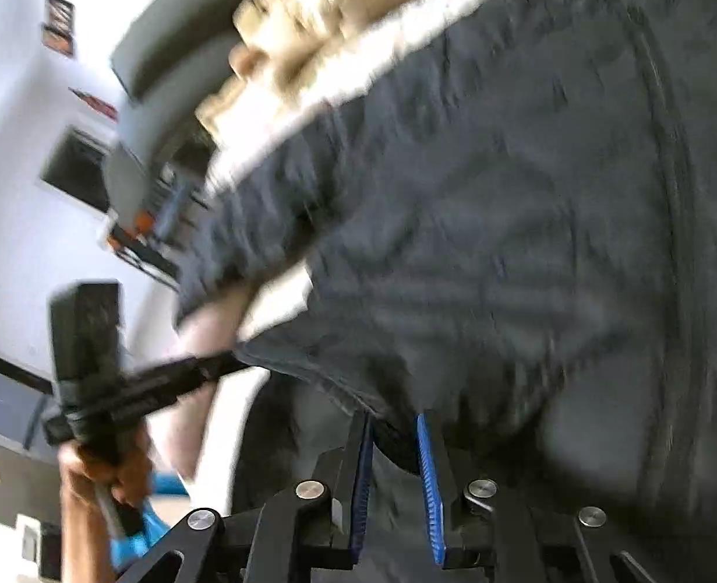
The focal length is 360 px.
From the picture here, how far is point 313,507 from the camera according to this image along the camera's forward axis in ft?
0.21

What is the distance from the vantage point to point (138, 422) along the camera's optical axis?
7.72 inches

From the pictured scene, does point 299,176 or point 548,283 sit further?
point 299,176

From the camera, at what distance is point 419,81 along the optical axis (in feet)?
1.07

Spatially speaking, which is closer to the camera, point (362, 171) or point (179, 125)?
point (362, 171)

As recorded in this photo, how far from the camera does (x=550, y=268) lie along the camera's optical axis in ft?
0.45

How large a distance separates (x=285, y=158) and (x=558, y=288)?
371 mm

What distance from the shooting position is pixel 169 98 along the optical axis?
3.354 ft

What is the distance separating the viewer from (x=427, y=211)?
0.21 meters

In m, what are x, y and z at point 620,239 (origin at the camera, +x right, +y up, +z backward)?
(0.106, 0.024, -0.119)

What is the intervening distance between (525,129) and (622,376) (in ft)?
0.52

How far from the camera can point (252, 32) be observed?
90.0cm

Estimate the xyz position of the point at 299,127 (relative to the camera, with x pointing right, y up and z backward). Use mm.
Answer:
(-79, 212, -429)

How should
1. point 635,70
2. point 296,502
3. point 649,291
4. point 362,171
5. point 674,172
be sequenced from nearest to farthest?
point 296,502, point 649,291, point 674,172, point 635,70, point 362,171

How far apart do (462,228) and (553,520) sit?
149mm

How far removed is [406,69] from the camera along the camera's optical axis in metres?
0.35

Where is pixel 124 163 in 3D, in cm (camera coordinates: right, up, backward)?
(-102.3, 57.4, -126.3)

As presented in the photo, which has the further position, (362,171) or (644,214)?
(362,171)

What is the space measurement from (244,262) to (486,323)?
0.35 m

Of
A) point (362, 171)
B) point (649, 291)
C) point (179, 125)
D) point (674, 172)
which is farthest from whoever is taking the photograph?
point (179, 125)

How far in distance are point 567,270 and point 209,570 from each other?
0.503 feet

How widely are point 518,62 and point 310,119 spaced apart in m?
0.26

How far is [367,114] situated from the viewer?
0.37 metres
